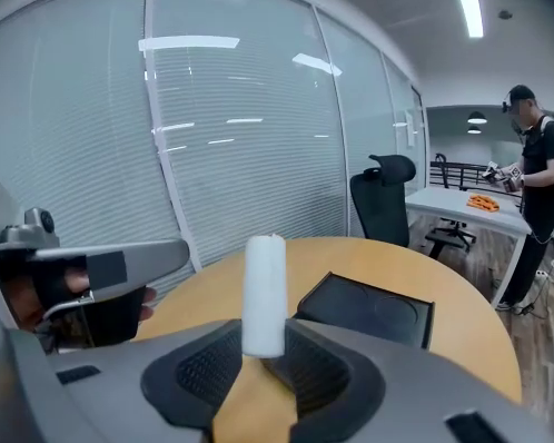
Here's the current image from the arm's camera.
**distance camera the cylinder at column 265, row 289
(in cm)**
In camera coordinates, the cylinder at column 265, row 289 has a depth of 11.1 cm.

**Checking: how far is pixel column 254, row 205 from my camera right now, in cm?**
Looking through the camera, pixel column 254, row 205 is about 80.7 cm away.

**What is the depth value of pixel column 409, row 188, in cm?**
The z-distance from the camera to pixel column 409, row 188 is 227.1 cm.

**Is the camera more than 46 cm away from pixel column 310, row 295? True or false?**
False.

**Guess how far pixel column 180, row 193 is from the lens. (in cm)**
From the lens, pixel column 180, row 193 is about 61.0 cm away.

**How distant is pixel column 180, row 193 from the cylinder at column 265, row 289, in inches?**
distance from the cylinder at column 265, row 289 to pixel column 180, row 193 is roughly 25.4 in

